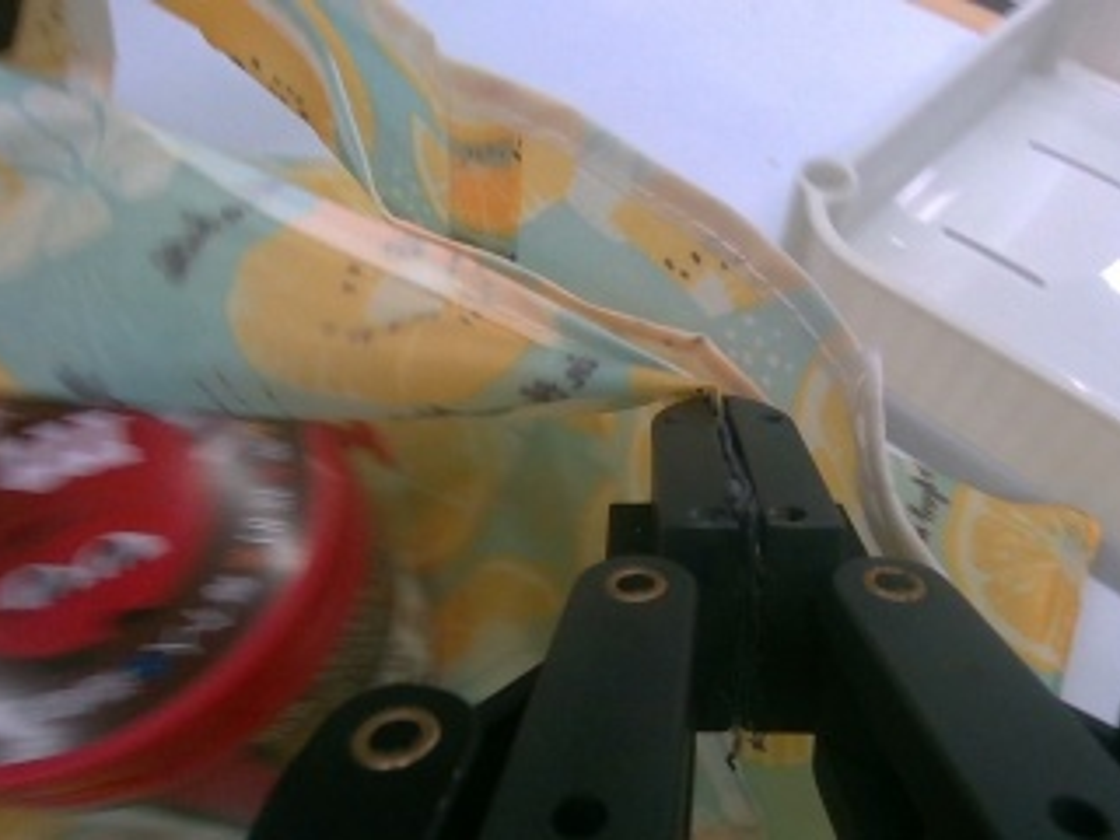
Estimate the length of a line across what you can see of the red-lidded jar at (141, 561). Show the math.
Actual span ≈ 5.0 cm
Edge pixels: (141, 414), (141, 792)
Apparent span = 792 − 414 = 378 px
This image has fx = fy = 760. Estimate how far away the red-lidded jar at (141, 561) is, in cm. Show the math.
Distance from the camera = focal length × actual span ÷ apparent span = 760 × 5.0 ÷ 378 = 10.1 cm
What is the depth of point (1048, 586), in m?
0.160
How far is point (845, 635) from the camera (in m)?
0.068
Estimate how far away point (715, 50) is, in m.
0.301
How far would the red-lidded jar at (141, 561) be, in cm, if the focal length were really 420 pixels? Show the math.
Distance from the camera = focal length × actual span ÷ apparent span = 420 × 5.0 ÷ 378 = 5.6 cm
